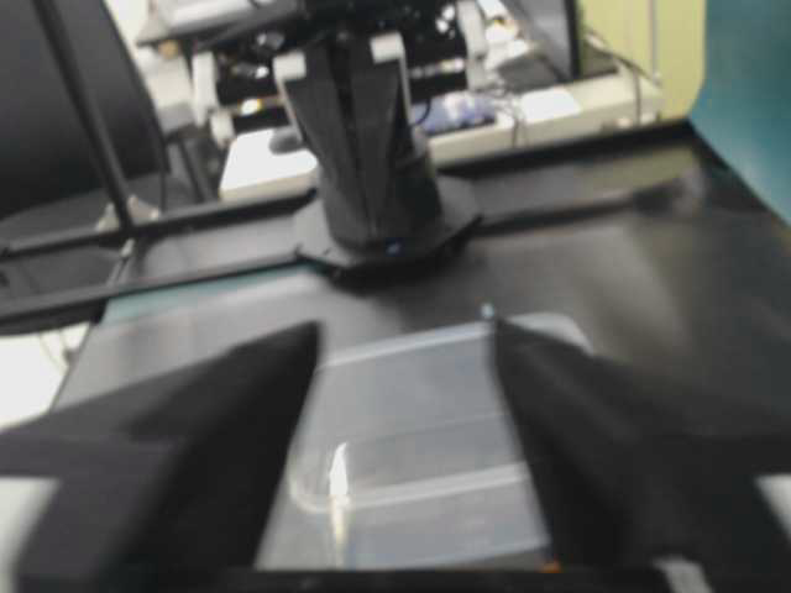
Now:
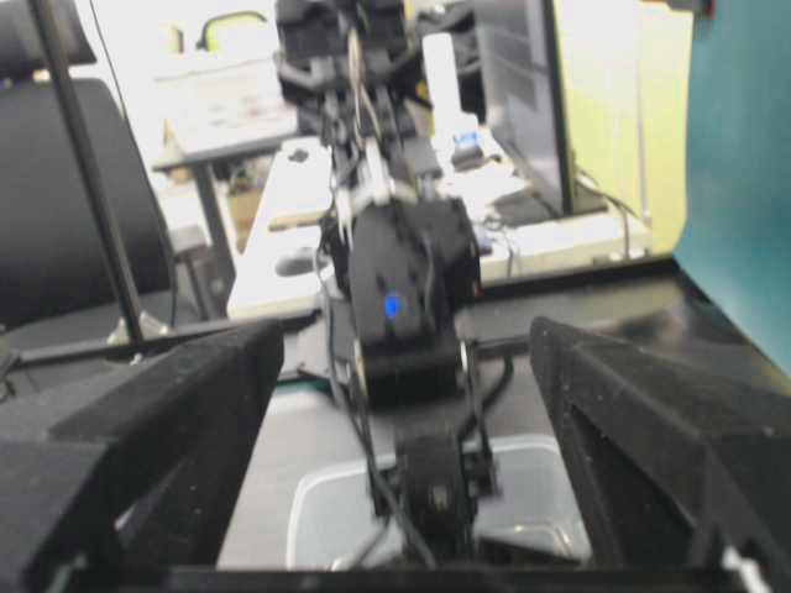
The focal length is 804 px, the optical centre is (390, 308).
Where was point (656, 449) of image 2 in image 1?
on the gripper
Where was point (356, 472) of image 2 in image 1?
[359, 357]
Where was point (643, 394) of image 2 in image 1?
on the gripper
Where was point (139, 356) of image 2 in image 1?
[131, 242]
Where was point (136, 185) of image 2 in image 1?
[119, 61]
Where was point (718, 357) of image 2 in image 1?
[735, 226]
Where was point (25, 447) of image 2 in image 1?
on the gripper
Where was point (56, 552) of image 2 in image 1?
on the gripper
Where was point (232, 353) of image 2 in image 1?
on the gripper
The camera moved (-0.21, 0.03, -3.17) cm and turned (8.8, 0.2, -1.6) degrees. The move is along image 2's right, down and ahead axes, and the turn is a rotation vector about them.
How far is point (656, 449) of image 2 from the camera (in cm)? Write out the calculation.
In image 1: it moves with the camera, so can't triangulate
Depth ≈ 10.6 cm
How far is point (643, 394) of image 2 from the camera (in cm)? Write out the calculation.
In image 1: it moves with the camera, so can't triangulate
Depth ≈ 10.8 cm
